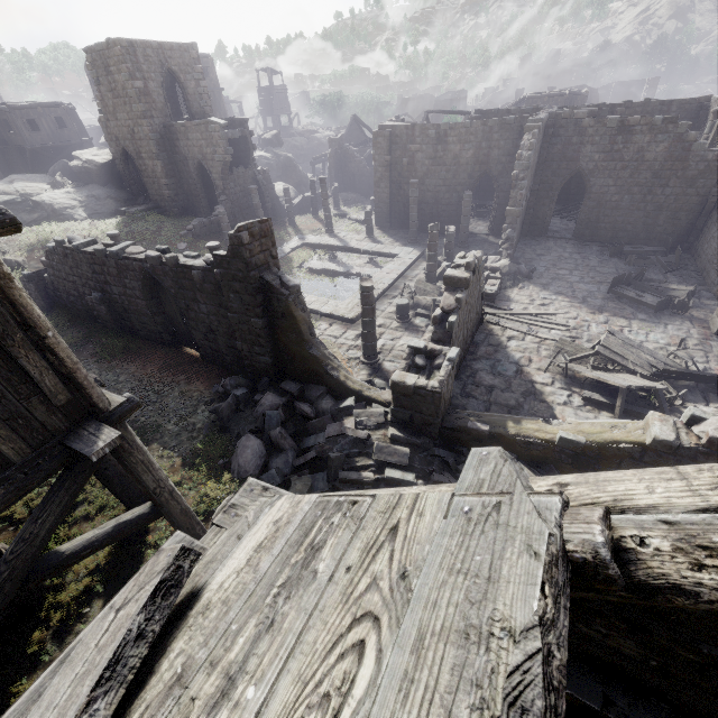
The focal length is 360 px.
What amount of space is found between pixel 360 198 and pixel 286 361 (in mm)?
29878

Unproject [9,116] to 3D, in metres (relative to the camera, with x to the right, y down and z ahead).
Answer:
(-29.16, -20.27, 29.95)

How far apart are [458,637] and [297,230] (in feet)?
96.9

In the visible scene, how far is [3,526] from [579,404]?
52.0 ft

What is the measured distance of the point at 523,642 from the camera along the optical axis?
90 cm

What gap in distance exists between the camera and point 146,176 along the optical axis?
91.1 ft

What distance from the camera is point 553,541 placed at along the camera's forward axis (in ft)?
3.71

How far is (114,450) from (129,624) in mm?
4878

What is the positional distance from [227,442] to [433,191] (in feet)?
74.2

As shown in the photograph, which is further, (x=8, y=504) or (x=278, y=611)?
(x=8, y=504)

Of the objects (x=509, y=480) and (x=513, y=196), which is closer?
(x=509, y=480)

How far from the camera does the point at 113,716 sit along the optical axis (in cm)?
152

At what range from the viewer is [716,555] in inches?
41.3

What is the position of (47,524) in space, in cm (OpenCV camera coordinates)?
(-426, 226, 491)

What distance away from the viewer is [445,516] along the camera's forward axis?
148 cm

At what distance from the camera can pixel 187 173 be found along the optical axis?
26875 mm

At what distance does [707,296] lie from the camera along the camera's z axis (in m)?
16.5

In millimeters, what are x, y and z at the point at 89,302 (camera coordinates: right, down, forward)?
(-11579, -2431, 15406)

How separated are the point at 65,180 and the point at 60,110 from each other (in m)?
9.69

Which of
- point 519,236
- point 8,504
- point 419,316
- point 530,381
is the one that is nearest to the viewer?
point 8,504

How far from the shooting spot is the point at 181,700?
1398 mm

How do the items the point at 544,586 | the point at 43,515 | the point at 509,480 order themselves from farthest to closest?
the point at 43,515, the point at 509,480, the point at 544,586

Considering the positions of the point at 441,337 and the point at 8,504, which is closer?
the point at 8,504
